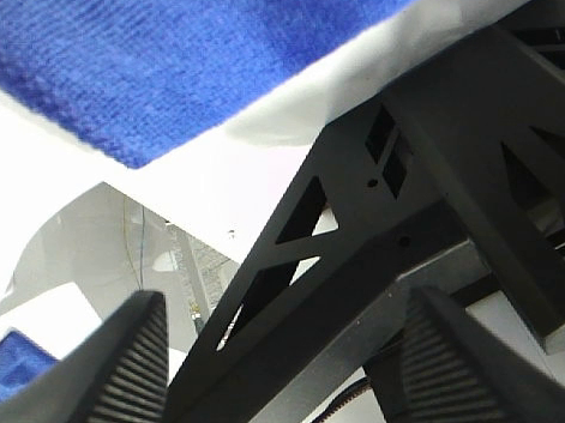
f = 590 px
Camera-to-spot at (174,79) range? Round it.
0.11 meters
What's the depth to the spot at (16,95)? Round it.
0.10 meters
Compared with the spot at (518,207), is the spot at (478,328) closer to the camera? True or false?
true
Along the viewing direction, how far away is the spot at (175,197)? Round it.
0.46 meters
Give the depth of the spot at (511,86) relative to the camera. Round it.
0.33 meters
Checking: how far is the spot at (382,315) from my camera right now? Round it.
0.33 meters
